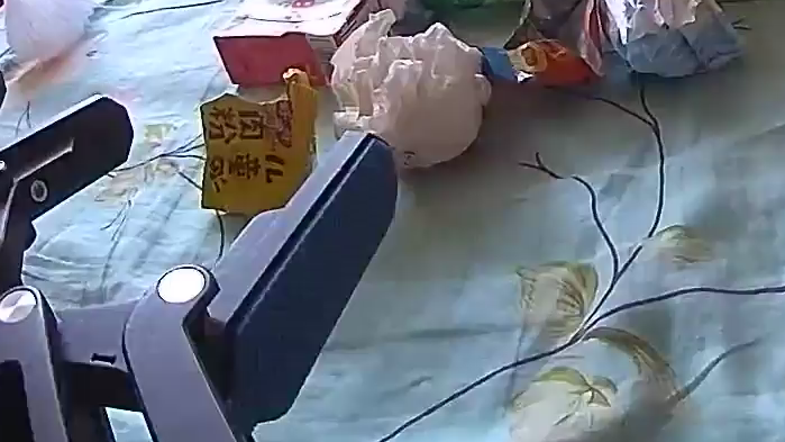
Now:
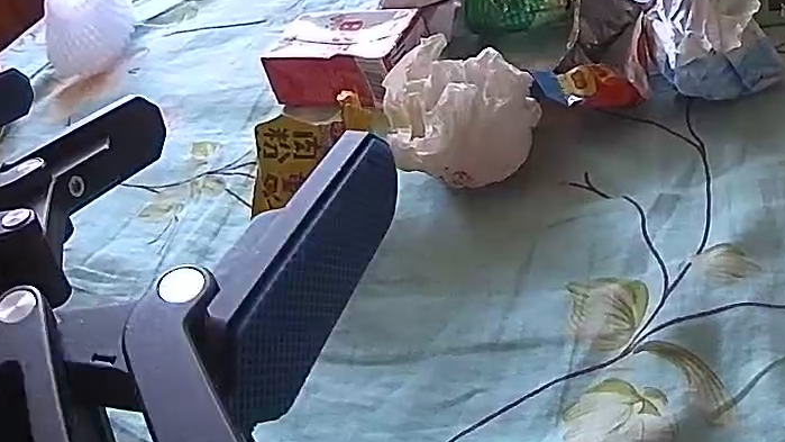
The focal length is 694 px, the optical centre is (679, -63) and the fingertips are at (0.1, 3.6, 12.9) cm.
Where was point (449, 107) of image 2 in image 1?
[395, 84]
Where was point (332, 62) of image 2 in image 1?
[284, 40]
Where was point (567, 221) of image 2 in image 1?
[517, 202]
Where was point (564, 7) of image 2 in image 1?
out of view
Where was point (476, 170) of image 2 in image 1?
[424, 149]
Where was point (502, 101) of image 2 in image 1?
[450, 78]
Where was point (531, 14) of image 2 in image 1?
out of view
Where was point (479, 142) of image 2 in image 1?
[425, 120]
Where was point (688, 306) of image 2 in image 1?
[639, 291]
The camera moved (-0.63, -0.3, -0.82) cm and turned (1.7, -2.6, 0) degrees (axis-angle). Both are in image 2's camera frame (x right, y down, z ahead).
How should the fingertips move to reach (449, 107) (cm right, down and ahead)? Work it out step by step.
Match in image 1: (395, 84)
Lens distortion: too large to triangulate
Depth by eye ≈ 23.7 cm
Right of the camera ≈ -8.3 cm
Down from the camera ≈ 6.2 cm
From the fingertips = (right, down, depth) - fingertips = (-8.3, 6.2, 23.7) - (0.1, 3.6, 12.9) = (-8.4, 2.6, 10.8) cm
Between the fingers? no
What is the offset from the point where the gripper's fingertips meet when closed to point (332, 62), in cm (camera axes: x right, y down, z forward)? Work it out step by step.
Match in image 1: (284, 40)
Lens distortion: too large to triangulate
Depth by eye ≈ 30.4 cm
Right of the camera ≈ -16.9 cm
Down from the camera ≈ 6.1 cm
From the fingertips = (right, down, depth) - fingertips = (-16.9, 6.1, 30.4) - (0.1, 3.6, 12.9) = (-17.0, 2.5, 17.5) cm
Between the fingers? no
